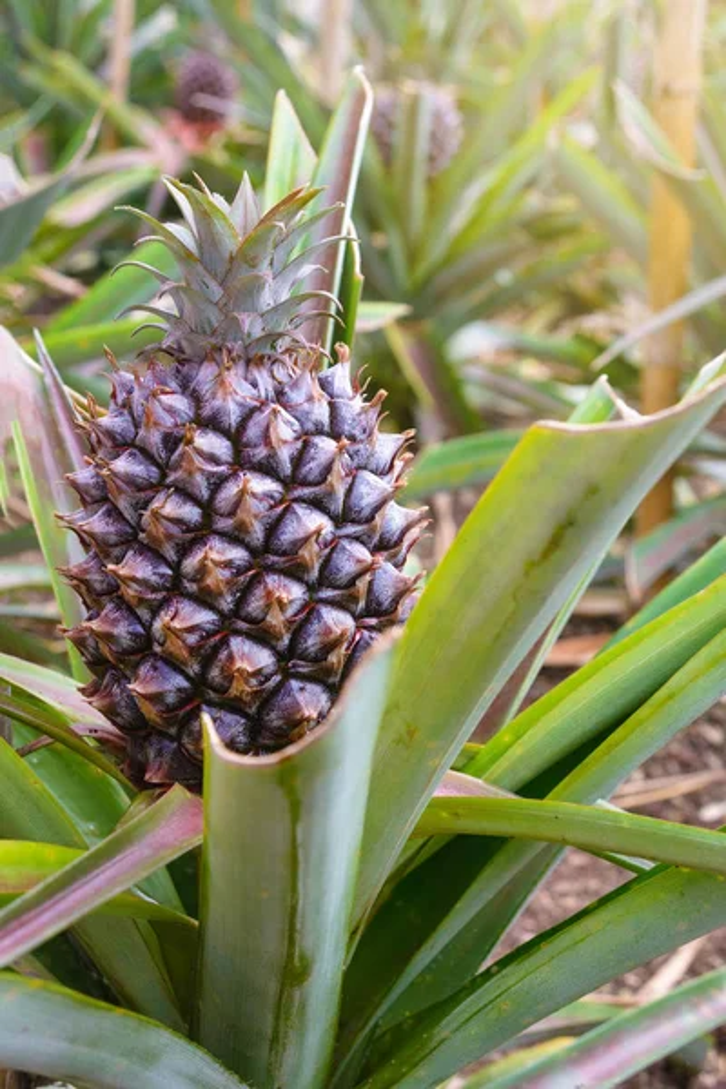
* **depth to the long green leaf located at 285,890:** 21 inches
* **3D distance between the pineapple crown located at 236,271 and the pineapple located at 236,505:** 3 inches
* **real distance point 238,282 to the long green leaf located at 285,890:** 9 inches
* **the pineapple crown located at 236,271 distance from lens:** 24 inches
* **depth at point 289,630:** 24 inches
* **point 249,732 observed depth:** 24 inches
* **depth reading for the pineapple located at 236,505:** 23 inches
